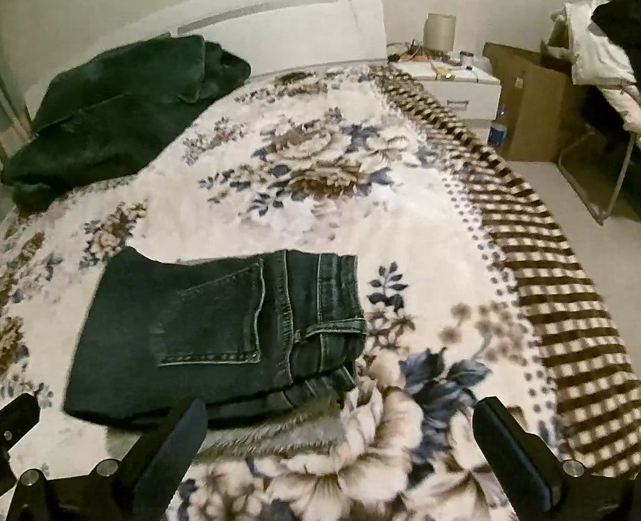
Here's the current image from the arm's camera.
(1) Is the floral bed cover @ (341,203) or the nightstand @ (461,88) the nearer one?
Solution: floral bed cover
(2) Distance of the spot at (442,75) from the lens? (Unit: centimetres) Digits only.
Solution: 115.9
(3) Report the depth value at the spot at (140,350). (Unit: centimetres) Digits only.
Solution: 27.9
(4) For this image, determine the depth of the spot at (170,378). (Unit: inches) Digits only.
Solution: 10.1
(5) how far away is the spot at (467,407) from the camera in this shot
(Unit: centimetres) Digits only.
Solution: 31.3
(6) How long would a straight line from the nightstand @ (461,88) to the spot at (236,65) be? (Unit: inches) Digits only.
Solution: 38.2
